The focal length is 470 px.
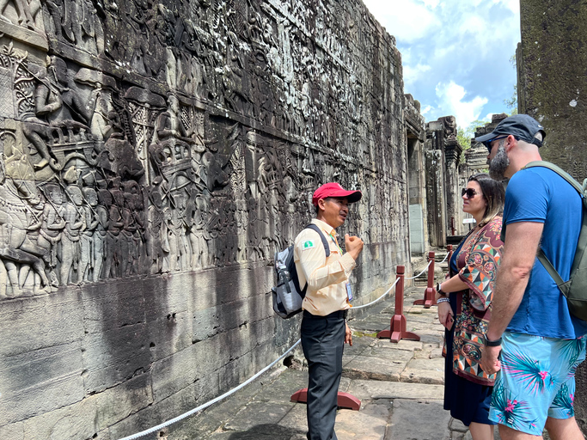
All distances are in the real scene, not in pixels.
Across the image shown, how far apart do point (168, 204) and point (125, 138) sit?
0.67 metres

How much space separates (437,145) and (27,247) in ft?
62.6

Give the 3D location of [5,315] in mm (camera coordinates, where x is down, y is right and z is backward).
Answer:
(531, -1595, -2629)

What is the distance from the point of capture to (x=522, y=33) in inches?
128

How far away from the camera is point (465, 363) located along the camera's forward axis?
8.51ft

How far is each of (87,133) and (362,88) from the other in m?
7.32

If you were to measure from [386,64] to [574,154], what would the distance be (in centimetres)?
919

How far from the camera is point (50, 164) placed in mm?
2980

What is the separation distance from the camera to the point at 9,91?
2771 millimetres

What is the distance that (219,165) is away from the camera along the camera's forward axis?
469 cm

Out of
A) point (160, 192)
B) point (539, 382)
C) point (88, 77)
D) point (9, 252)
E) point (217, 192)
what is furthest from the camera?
point (217, 192)

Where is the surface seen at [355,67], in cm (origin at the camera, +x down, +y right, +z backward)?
(-303, 123, -932)

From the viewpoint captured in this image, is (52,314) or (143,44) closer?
(52,314)

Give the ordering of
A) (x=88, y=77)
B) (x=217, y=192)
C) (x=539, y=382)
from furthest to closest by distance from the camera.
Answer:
(x=217, y=192) → (x=88, y=77) → (x=539, y=382)

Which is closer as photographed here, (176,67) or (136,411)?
(136,411)

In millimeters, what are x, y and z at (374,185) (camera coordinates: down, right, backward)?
(-772, 1795, -10395)

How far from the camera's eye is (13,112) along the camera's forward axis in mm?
2788

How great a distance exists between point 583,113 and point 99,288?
11.2ft

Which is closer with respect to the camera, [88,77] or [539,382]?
[539,382]

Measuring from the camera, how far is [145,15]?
385cm

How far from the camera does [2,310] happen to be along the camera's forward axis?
2.61 m

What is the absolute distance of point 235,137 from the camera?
16.4ft

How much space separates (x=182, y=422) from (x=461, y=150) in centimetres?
2345
